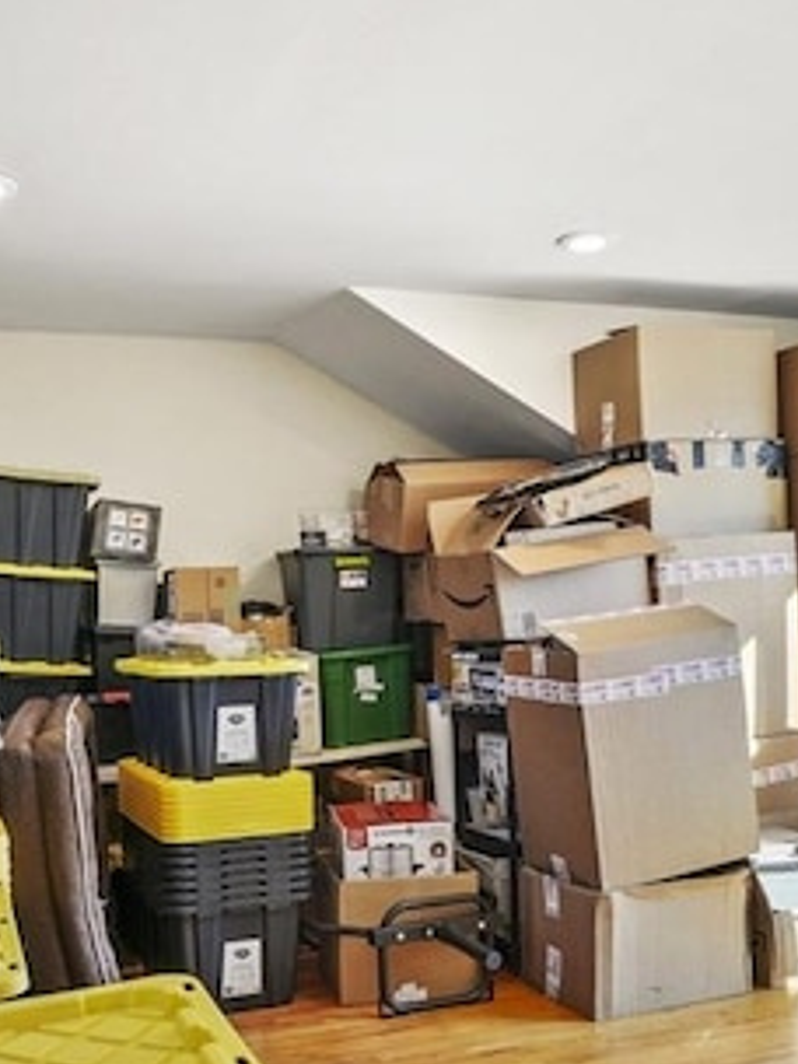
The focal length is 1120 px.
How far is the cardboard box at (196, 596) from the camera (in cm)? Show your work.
Endpoints: (162, 596), (241, 596)
Real size: about 29.1 cm
Size in pixels = 241 - 162 = 79 px
Depth = focal length * real size / size in pixels = 1120 * 29.1 / 79 = 412.6 cm
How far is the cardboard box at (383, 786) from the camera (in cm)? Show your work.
Endpoints: (325, 784), (424, 784)
Real size: about 34.7 cm
Size in pixels = 424 - 325 = 99 px
Depth = focal length * real size / size in pixels = 1120 * 34.7 / 99 = 392.6 cm
